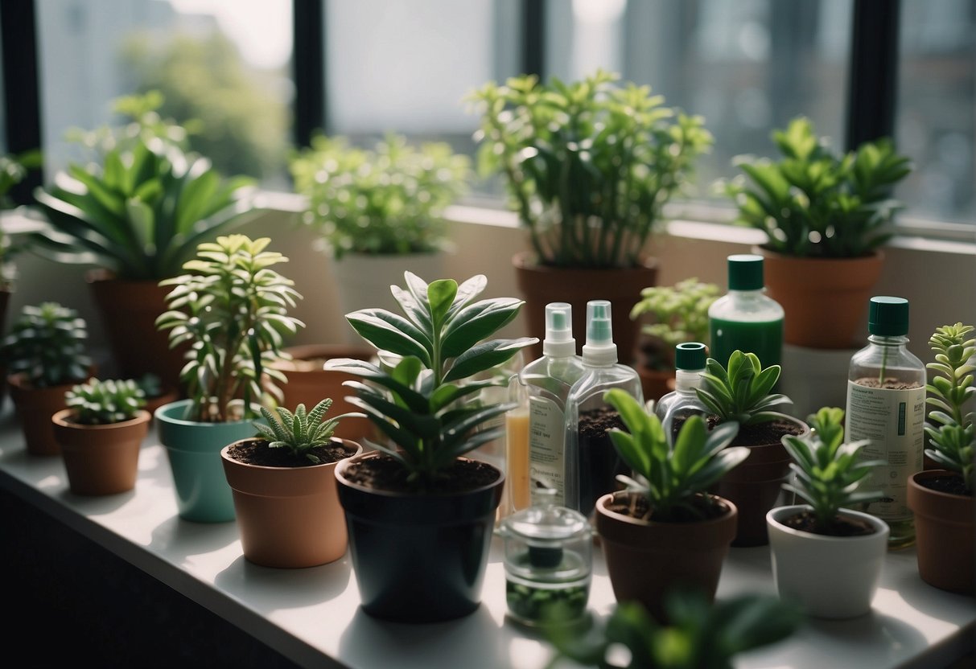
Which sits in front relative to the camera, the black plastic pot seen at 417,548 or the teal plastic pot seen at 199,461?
black plastic pot
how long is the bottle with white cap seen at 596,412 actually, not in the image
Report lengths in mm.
172
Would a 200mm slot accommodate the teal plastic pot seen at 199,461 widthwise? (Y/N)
Y
